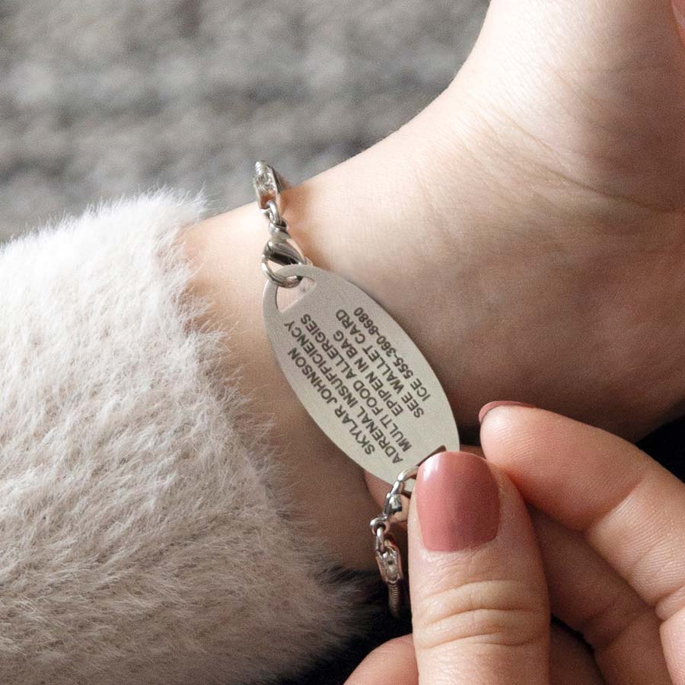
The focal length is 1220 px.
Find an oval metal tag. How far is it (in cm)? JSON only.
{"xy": [358, 374], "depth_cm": 18.5}
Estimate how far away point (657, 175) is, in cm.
18.8
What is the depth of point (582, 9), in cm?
18.2
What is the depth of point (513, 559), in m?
0.169
